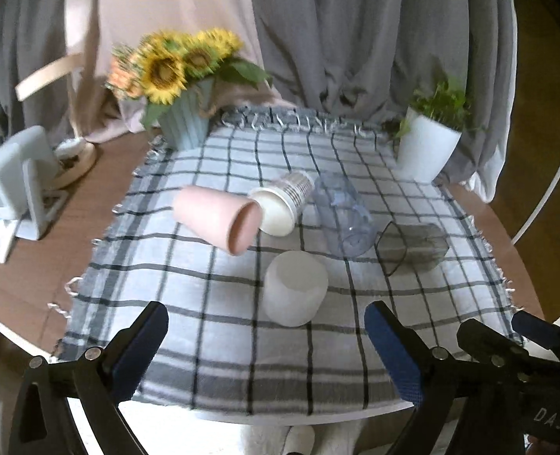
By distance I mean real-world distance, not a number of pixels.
Give me the direct distance from the point at (398, 330) to the point at (290, 386).
Best guess: 17.2 cm.
Which sits closer to the camera, the point at (398, 330) or the point at (338, 266), in this frame?
The point at (398, 330) is closer to the camera.
At what distance from the camera does the point at (336, 43) appear?
I'd estimate 41.9 cm.
